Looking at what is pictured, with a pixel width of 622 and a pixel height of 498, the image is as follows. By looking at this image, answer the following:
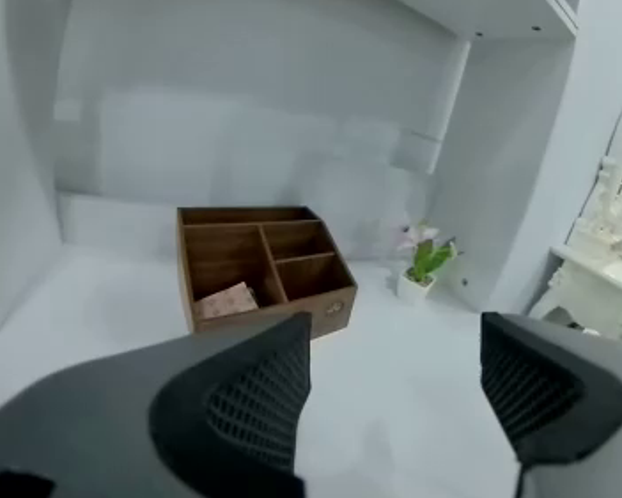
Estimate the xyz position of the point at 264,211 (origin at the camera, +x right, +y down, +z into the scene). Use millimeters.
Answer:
(-68, -53, 403)

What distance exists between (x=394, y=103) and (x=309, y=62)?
0.176 meters

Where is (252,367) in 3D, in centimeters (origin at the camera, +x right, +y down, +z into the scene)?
(-1.6, 3.1, 7.1)

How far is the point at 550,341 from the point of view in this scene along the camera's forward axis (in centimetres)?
5.4

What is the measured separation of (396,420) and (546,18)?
55.1cm

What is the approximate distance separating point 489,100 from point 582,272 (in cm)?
87.7

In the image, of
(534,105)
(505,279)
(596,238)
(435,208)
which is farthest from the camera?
(596,238)

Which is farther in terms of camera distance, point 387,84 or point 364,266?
point 364,266

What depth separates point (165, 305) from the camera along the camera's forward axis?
0.357 meters

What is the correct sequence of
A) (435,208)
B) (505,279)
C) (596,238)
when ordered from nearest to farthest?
(505,279) < (435,208) < (596,238)

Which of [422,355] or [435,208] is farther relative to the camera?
[435,208]

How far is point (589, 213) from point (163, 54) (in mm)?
1478

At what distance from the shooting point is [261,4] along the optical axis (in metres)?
0.306

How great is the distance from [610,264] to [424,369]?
112.9cm

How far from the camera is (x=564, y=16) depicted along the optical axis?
0.530 feet

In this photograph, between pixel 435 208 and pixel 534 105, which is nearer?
pixel 534 105

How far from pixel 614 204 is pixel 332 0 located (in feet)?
5.578

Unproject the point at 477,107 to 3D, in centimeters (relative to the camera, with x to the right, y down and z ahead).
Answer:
(30.4, -26.3, 38.5)

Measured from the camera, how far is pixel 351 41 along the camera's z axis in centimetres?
35.7

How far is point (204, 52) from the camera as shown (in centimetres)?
33.2

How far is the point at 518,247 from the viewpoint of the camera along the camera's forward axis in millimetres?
355

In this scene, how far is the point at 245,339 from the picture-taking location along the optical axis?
0.082m

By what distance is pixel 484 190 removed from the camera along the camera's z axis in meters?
0.393
